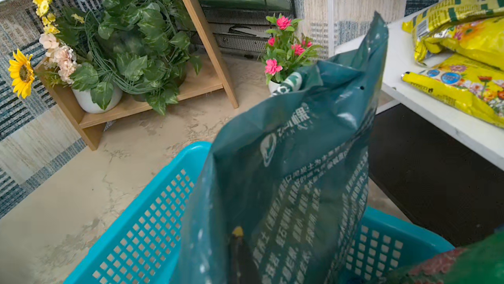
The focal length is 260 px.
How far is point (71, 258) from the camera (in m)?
0.454
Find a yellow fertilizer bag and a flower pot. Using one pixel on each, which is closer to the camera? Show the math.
Yellow fertilizer bag: pixel (493, 95), depth ≈ 23.5 cm
Flower pot: pixel (79, 93), depth ≈ 57.6 cm
Comparison: 23.5 < 57.6
Closer to the camera: yellow fertilizer bag
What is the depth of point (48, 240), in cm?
49.4
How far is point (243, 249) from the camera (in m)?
0.083
